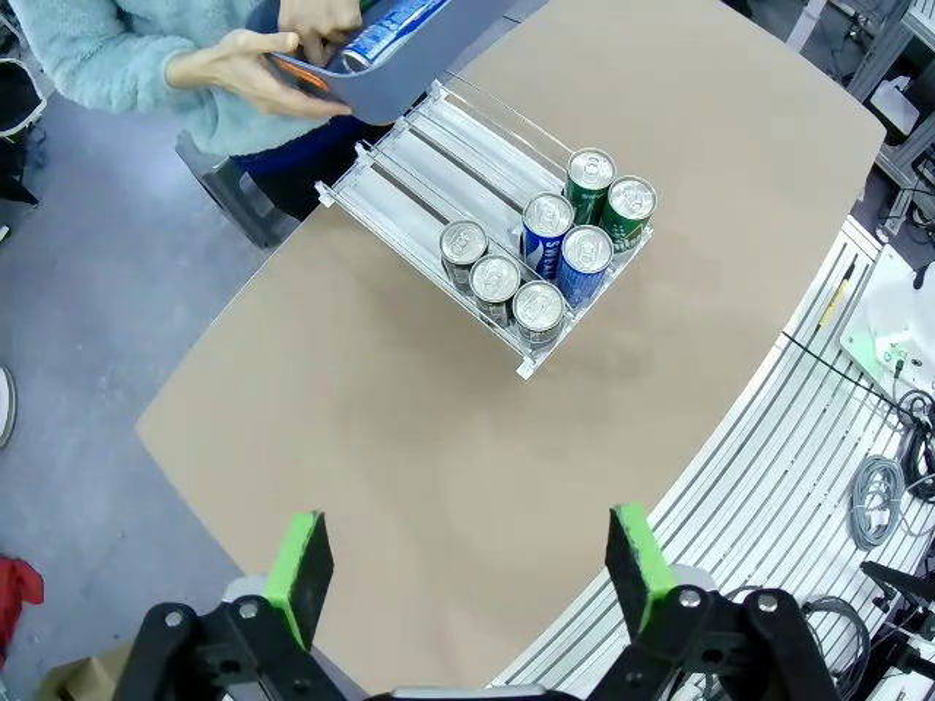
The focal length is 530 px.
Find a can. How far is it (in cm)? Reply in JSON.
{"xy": [589, 247], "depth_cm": 50.5}
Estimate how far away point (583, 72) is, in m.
0.703
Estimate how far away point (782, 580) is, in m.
0.665
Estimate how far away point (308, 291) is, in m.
0.675
